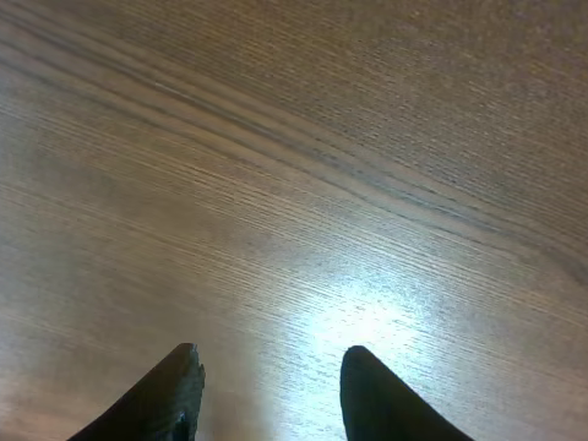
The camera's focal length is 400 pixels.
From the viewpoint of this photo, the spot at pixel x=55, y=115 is 22cm away.
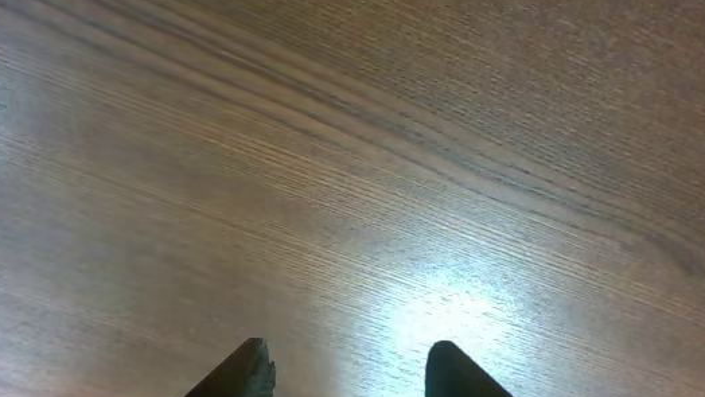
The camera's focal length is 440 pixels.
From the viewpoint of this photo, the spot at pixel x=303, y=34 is 22cm away.
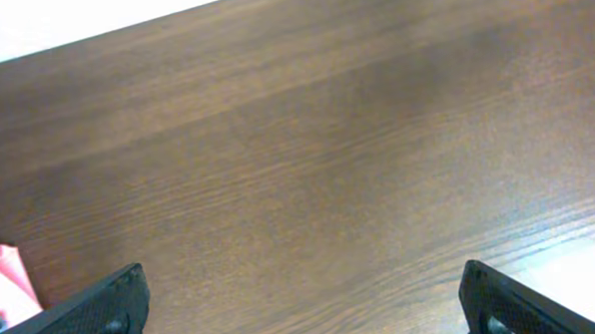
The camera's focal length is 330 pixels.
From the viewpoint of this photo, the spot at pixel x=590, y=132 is 38cm away.
